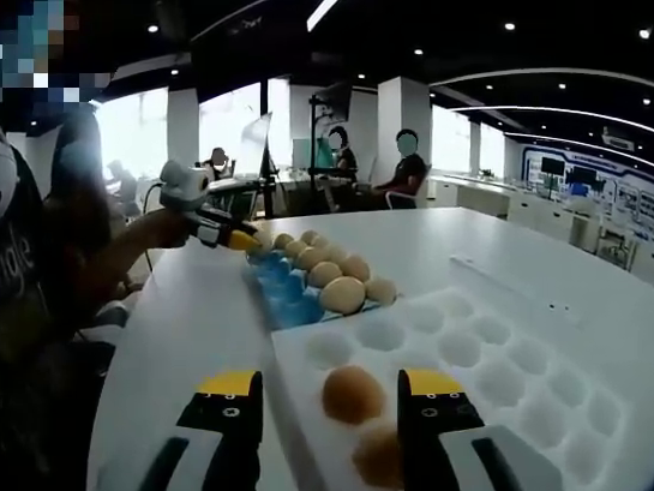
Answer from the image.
the spot at pixel <528, 268> observed depth	42 cm.
distance from camera to the spot at pixel <414, 48>	277 cm.
nearer to lens (the spot at pixel <516, 193> / the spot at pixel <413, 215>)	The spot at pixel <413, 215>.
the spot at pixel <384, 172> vs the spot at pixel <371, 347> closest	The spot at pixel <371, 347>.
the spot at pixel <390, 156> depth from viewpoint	435 cm.
